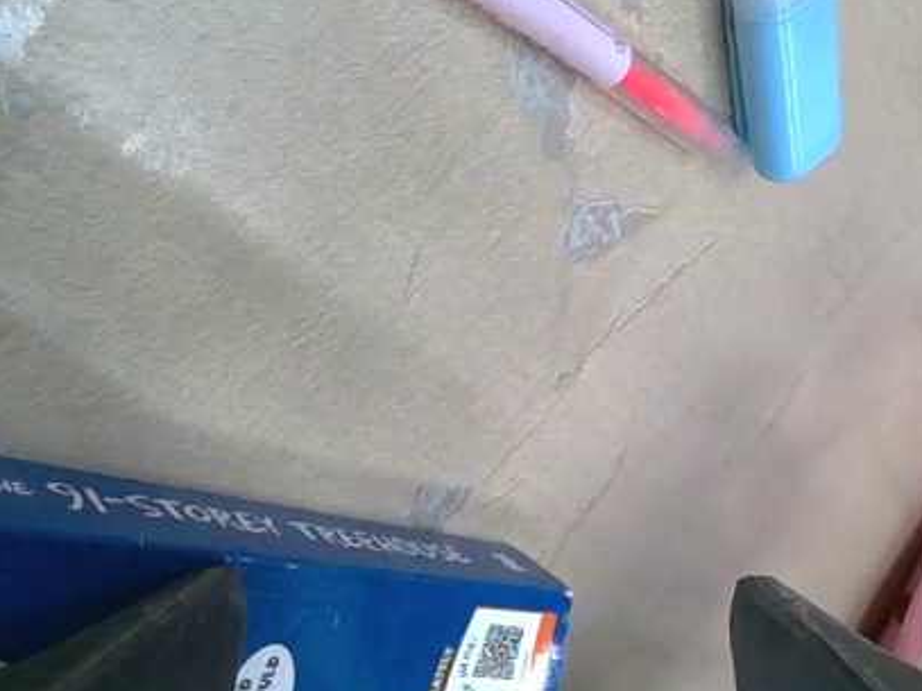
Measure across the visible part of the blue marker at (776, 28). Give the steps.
True span ≈ 2.3 cm
Edges: (728, 31), (836, 26)
Span in the image = √((836 - 728)² + (31 - 26)²) = 108 px
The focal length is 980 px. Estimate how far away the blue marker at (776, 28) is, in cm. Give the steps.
Depth = focal length × true span / span in the image = 980 × 2.3 / 108 = 20.9 cm
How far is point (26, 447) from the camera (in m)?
0.143
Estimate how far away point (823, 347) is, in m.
0.309
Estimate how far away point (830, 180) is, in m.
0.265
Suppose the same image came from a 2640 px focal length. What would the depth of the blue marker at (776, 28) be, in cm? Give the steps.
Depth = focal length × true span / span in the image = 2640 × 2.3 / 108 = 56.2 cm
